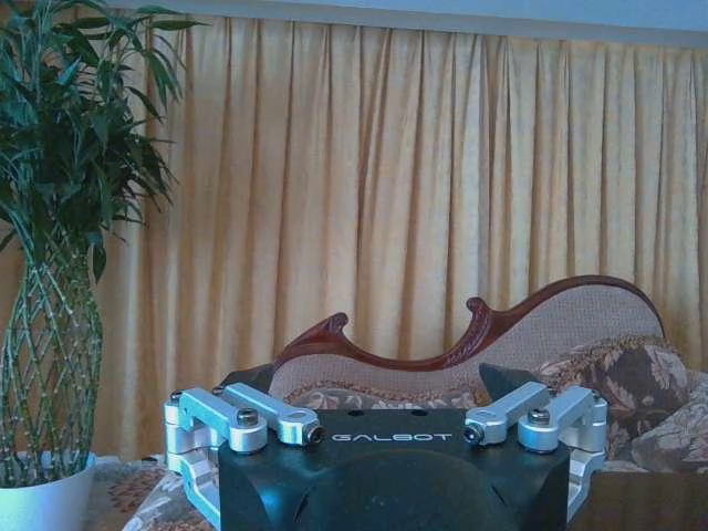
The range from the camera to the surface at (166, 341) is seven feet.
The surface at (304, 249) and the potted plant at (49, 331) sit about four feet from each other.
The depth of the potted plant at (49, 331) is five feet.
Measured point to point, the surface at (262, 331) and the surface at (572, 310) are five feet apart.
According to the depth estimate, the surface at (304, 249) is seven feet from the camera.
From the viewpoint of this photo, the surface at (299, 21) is seven feet away.
